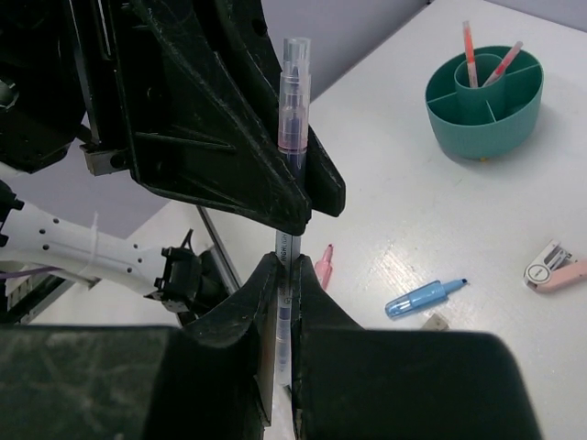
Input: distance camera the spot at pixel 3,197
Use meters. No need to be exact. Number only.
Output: 0.40
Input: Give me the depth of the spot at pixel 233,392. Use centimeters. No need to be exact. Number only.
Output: 6
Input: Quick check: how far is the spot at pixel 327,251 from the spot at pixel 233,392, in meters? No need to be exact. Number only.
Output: 0.53
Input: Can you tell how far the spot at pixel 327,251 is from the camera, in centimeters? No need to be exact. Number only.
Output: 59
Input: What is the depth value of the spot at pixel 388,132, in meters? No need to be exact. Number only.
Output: 0.65
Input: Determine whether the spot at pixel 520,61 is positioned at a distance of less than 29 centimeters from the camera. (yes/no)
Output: No
